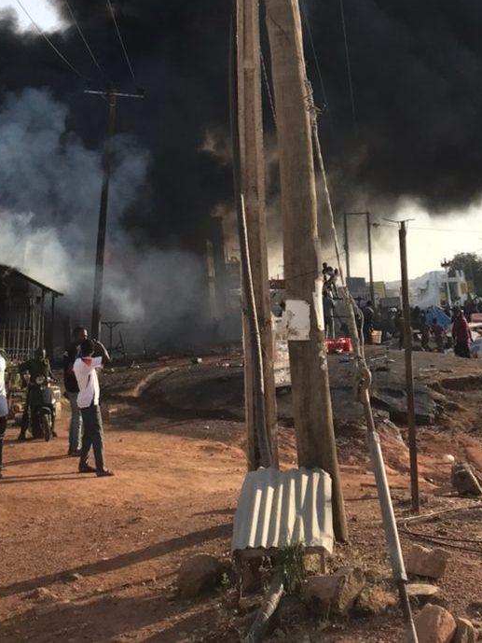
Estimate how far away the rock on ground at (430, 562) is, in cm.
405.9
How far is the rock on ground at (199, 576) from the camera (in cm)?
439.8
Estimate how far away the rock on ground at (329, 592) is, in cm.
371.4
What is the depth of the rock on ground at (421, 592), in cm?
380.7
